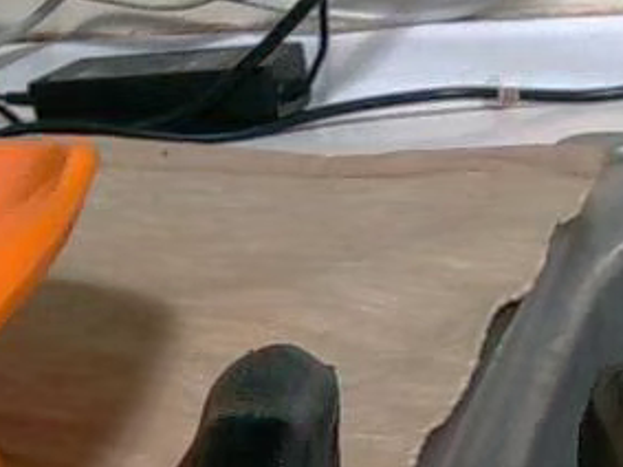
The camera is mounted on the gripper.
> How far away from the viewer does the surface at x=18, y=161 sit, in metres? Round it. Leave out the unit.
0.18
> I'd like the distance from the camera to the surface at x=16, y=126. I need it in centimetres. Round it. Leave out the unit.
47
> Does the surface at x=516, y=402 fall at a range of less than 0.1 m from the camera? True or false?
false
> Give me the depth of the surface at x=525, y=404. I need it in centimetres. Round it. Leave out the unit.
20
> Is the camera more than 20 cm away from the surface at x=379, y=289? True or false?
true
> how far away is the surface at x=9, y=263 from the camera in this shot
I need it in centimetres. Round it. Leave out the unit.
14
